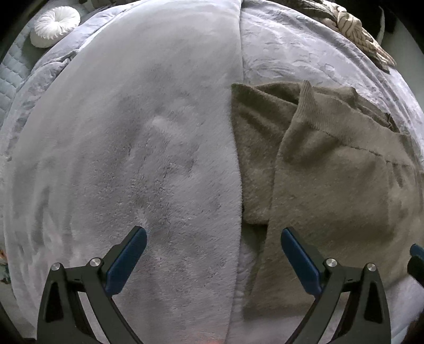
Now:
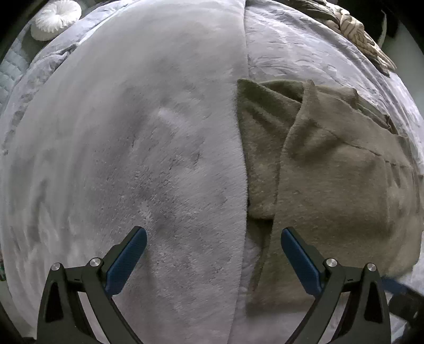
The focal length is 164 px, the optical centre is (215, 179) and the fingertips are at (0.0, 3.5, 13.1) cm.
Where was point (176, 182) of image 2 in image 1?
[170, 189]
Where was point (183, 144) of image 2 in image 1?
[177, 152]
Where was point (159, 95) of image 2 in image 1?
[154, 104]
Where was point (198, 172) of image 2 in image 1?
[193, 180]
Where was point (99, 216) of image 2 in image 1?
[99, 222]
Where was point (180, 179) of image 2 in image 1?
[175, 187]
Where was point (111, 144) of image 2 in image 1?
[109, 154]
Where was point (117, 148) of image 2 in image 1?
[114, 157]
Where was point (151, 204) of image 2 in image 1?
[147, 211]
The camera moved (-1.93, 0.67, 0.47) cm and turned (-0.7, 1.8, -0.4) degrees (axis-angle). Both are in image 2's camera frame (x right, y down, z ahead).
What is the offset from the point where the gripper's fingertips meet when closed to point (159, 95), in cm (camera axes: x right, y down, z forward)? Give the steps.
Same point in image 1: (154, 104)
Lens distortion: too large to triangulate
Depth by eye ≈ 16.2 cm
Right of the camera ≈ -6.3 cm
Down from the camera ≈ -9.6 cm
From the fingertips = (right, down, depth) − fingertips = (-6.3, -9.6, 16.2) − (0.0, 3.5, 13.1) = (-6.3, -13.1, 3.1) cm
If I closed now, would that point be between the fingertips? no
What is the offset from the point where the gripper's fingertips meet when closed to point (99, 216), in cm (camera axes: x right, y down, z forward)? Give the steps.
Same point in image 1: (99, 222)
Lens distortion: too large to triangulate
Depth by eye ≈ 13.7 cm
Right of the camera ≈ -12.0 cm
Down from the camera ≈ 3.8 cm
From the fingertips = (right, down, depth) − fingertips = (-12.0, 3.8, 13.7) − (0.0, 3.5, 13.1) = (-12.0, 0.3, 0.6) cm
If I closed now, would that point be between the fingertips? no
